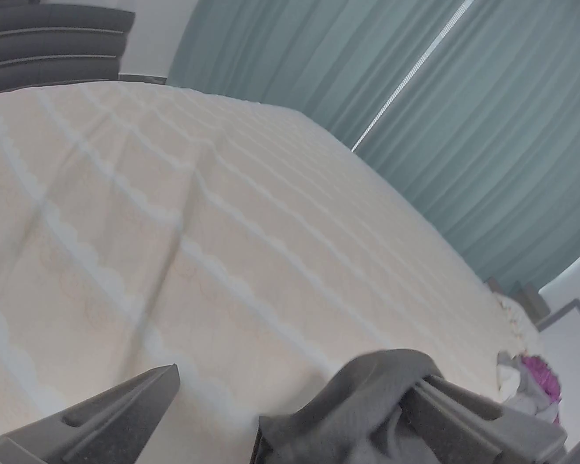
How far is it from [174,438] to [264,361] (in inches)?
3.10

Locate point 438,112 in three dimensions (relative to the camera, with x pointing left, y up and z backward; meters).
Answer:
(-0.822, 0.685, -1.074)

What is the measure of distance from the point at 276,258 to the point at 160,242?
0.363 ft

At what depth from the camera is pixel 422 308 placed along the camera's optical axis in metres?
0.344

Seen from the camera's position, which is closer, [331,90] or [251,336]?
[251,336]

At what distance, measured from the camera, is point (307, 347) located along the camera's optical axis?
0.173m

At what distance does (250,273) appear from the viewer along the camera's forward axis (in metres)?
0.197

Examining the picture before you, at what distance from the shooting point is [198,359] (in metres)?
0.123

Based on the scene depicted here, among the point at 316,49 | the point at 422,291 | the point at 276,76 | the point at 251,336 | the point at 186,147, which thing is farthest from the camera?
the point at 276,76

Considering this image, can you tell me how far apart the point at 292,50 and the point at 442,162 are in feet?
3.711

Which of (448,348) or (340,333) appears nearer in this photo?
(340,333)

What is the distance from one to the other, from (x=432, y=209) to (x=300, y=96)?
107.3cm

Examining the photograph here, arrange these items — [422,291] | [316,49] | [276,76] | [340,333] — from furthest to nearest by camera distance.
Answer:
1. [276,76]
2. [316,49]
3. [422,291]
4. [340,333]

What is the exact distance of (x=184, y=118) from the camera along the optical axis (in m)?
0.353

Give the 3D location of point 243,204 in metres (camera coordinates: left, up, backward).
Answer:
(0.054, 0.032, -0.263)

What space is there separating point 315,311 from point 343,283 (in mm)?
69

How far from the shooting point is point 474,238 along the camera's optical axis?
1.218m

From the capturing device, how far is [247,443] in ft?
0.325

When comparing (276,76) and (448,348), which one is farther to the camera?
(276,76)

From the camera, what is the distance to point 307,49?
1212mm

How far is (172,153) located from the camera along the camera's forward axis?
0.259 metres

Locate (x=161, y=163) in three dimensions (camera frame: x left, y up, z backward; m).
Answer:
(0.144, 0.080, -0.233)
